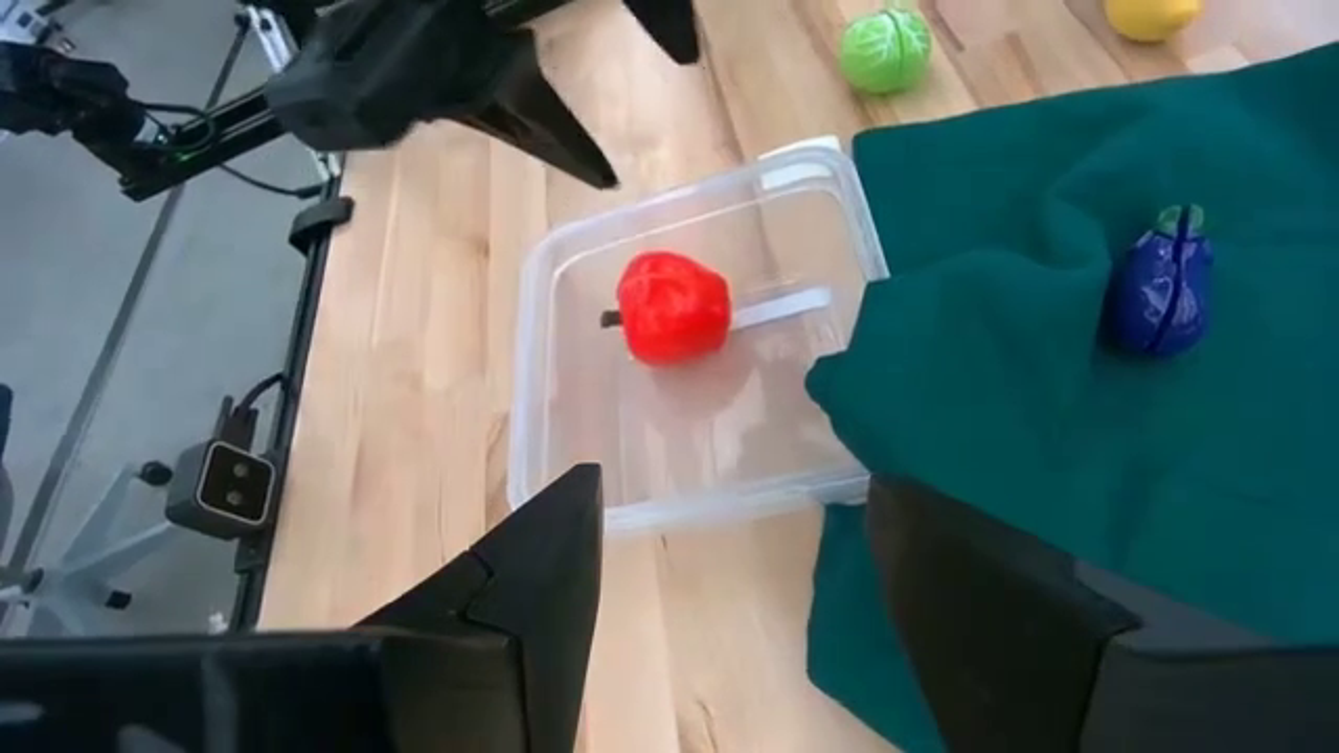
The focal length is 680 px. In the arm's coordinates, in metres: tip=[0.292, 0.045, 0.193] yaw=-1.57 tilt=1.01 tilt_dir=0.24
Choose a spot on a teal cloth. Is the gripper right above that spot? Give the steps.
Teal cloth: pixel (1155, 461)
Going straight down, the gripper lands at: (869, 699)
Offset right in the image ~ 0.122 m
Offset up in the image ~ 0.079 m
Image right, in the arm's axes = (cos(yaw), sin(yaw)) = (cos(-1.57), sin(-1.57)) = (0.001, -1.000)
Image up, in the arm's axes = (-sin(yaw), cos(yaw)) = (1.000, 0.001)
Move = offset right * image right + offset up * image up = 0.122 * (0.001, -1.000) + 0.079 * (1.000, 0.001) = (0.079, -0.122) m
Goal = tip + move = (0.292, 0.045) + (0.079, -0.122) = (0.371, -0.077) m
Distance to move = sqrt(0.079**2 + (-0.122)**2) = 0.145 m
Lined up (within 0.02 m)? 0.145 >= 0.02, so no
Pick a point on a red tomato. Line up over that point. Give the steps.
Red tomato: pixel (672, 314)
Going straight down, the gripper lands at: (869, 699)
Offset right in the image ~ -0.060 m
Offset up in the image ~ 0.167 m
Image right, in the arm's axes = (cos(yaw), sin(yaw)) = (cos(-1.57), sin(-1.57)) = (0.001, -1.000)
Image up, in the arm's axes = (-sin(yaw), cos(yaw)) = (1.000, 0.001)
Move = offset right * image right + offset up * image up = -0.060 * (0.001, -1.000) + 0.167 * (1.000, 0.001) = (0.167, 0.060) m
Goal = tip + move = (0.292, 0.045) + (0.167, 0.060) = (0.459, 0.105) m
Distance to move = sqrt(0.167**2 + 0.060**2) = 0.177 m
Lined up before moving (within 0.02 m)? 0.177 >= 0.02, so no
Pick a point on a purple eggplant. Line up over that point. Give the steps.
Purple eggplant: pixel (1160, 281)
Going straight down, the gripper lands at: (869, 699)
Offset right in the image ~ 0.140 m
Offset up in the image ~ 0.140 m
Image right, in the arm's axes = (cos(yaw), sin(yaw)) = (cos(-1.57), sin(-1.57)) = (0.001, -1.000)
Image up, in the arm's axes = (-sin(yaw), cos(yaw)) = (1.000, 0.001)
Move = offset right * image right + offset up * image up = 0.140 * (0.001, -1.000) + 0.140 * (1.000, 0.001) = (0.140, -0.140) m
Goal = tip + move = (0.292, 0.045) + (0.140, -0.140) = (0.432, -0.095) m
Distance to move = sqrt(0.140**2 + (-0.140)**2) = 0.198 m
Lined up before moving (within 0.02 m)? 0.198 >= 0.02, so no
